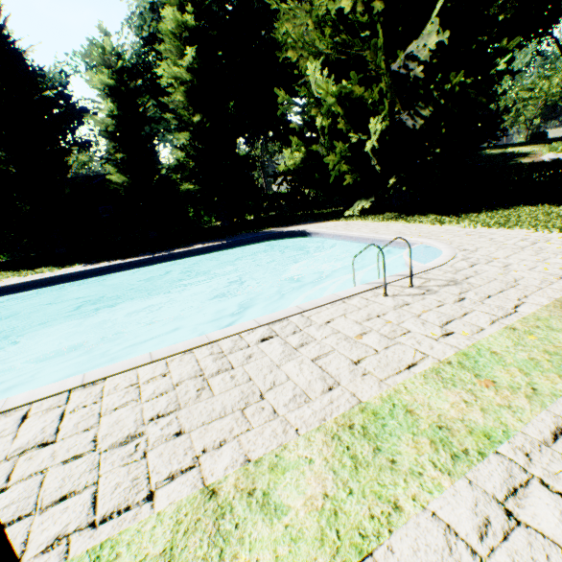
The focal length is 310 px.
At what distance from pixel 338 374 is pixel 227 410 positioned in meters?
1.27

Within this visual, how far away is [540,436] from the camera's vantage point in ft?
7.89

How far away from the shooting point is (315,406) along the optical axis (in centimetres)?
310

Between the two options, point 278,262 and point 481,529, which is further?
point 278,262

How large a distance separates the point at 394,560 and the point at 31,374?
1216 centimetres

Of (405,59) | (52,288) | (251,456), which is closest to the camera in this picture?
(251,456)

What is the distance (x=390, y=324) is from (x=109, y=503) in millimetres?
3753

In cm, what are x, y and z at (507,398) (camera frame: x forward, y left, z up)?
(284, -211, -109)

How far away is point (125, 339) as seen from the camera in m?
11.5

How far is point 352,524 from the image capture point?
2.01 m

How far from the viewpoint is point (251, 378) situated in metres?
3.71

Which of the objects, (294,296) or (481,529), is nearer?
(481,529)

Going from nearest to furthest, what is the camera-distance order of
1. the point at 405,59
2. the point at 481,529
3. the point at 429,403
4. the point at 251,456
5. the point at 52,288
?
the point at 481,529 → the point at 251,456 → the point at 429,403 → the point at 52,288 → the point at 405,59

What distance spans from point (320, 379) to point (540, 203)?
601 inches

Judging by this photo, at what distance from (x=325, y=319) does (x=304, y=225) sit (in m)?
12.8

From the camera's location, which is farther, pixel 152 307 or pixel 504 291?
pixel 152 307

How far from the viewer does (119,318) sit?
527 inches

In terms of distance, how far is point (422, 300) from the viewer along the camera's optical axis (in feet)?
17.0

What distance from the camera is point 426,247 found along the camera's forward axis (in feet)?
29.7

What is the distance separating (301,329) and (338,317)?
2.18 feet

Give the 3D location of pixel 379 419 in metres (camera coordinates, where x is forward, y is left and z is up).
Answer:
(2.82, -0.90, -1.26)

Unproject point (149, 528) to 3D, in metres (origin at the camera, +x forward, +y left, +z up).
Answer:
(2.18, 0.90, -1.70)

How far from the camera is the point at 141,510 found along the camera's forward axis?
90.8 inches
